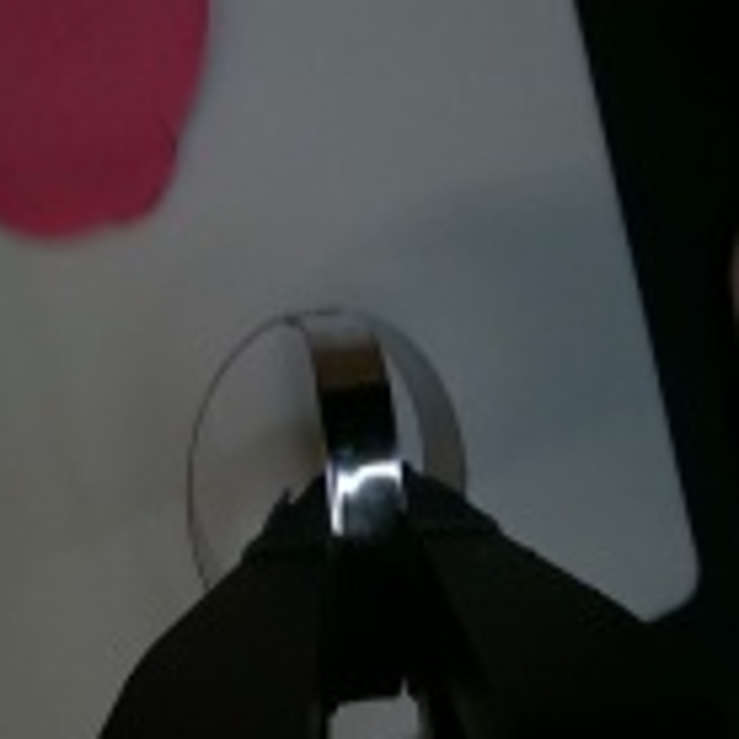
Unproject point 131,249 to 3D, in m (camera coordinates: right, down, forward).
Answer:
(-0.064, -0.024, 0.223)

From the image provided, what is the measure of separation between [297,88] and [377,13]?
0.088 ft

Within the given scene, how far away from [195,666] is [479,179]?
175mm

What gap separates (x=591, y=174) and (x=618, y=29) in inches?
1.38

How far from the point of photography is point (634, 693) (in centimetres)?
7.8

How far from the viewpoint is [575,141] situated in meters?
0.244

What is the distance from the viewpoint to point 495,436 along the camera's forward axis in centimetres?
24.4

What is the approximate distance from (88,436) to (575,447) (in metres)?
0.139

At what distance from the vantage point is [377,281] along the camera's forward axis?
23.6 cm

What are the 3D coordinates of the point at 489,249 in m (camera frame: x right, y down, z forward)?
(0.034, -0.025, 0.241)

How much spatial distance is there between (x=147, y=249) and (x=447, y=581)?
148mm

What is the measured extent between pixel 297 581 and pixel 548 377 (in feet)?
0.521

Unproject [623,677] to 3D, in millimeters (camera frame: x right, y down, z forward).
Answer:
(24, 22, 80)

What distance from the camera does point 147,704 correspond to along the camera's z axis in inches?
3.02

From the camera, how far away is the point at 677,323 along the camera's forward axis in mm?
261

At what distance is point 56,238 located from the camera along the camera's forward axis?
21.9 cm

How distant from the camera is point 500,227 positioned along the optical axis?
0.241 meters

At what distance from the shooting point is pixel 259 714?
0.250 feet
